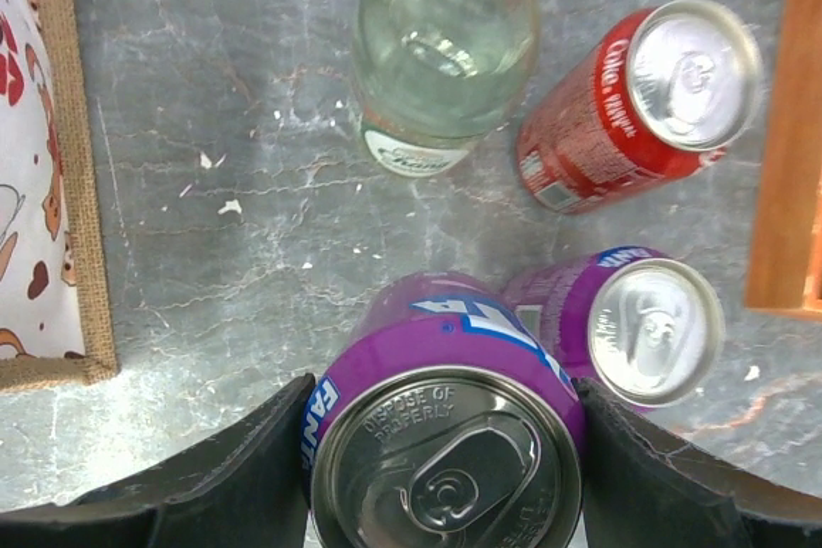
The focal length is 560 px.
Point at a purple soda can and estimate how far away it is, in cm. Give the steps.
Position in the image: (443, 423)
Edge pixels: (326, 372), (571, 536)
Size in pixels = √((571 - 326)² + (536 - 372)²) = 295 px
Real size ≈ 6.2 cm
Depth = focal length × real size / size in pixels = 560 × 6.2 / 295 = 11.8 cm
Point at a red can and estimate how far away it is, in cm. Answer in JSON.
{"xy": [650, 108], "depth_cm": 19.5}
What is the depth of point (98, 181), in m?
0.261
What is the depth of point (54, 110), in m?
0.251
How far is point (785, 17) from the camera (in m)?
0.330
